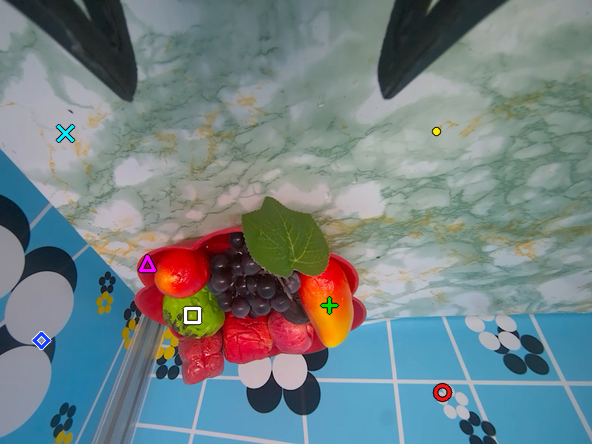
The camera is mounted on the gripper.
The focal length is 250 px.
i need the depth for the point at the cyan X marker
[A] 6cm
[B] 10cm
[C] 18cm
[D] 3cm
[C]
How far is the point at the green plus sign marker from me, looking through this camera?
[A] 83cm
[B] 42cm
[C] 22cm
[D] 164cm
[C]
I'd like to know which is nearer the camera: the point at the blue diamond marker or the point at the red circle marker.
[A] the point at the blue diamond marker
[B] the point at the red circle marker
[A]
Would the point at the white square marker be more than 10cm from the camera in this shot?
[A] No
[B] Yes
[B]
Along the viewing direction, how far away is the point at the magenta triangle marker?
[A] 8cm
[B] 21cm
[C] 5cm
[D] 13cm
[B]
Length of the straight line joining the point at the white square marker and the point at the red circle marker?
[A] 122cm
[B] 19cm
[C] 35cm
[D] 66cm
[C]
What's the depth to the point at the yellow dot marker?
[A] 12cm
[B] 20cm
[B]
